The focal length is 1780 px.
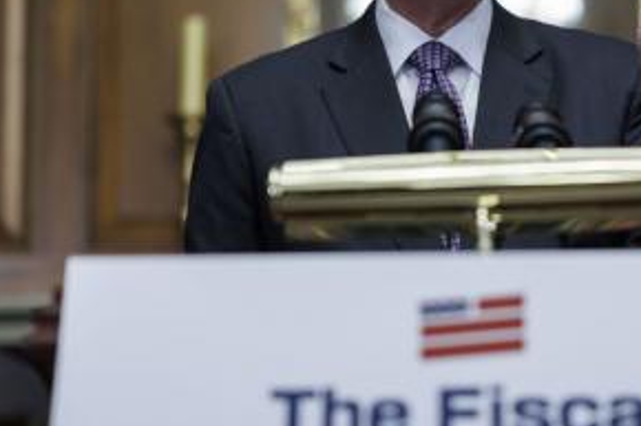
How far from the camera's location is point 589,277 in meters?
1.22

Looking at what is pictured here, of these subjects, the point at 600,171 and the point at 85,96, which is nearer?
the point at 600,171

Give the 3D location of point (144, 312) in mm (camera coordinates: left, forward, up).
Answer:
(122, 1254, -69)

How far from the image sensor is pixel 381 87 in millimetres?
2073

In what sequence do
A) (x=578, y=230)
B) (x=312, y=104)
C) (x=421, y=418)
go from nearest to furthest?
(x=421, y=418), (x=578, y=230), (x=312, y=104)

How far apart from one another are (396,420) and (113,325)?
210mm

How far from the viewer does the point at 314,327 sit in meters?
1.24

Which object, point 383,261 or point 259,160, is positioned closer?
point 383,261

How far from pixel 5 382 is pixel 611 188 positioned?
3369 mm

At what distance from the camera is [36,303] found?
4.33 m

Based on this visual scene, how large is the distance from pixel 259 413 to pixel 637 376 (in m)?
0.26

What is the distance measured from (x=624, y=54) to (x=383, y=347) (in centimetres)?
100

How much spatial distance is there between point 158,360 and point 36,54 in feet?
12.0

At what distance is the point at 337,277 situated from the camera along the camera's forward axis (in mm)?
1244

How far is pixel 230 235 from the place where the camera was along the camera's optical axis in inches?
82.7

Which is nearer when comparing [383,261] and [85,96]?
[383,261]

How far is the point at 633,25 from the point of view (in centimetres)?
470

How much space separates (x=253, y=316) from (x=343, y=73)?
2.95 feet

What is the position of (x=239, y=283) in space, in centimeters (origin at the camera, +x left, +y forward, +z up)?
(6, 125, -5)

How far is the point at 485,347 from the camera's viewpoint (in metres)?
1.21

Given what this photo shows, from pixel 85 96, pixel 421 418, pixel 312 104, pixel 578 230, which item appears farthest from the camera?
pixel 85 96

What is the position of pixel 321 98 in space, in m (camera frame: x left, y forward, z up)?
(0.00, 2.10, 0.13)

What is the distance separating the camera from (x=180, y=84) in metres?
4.67
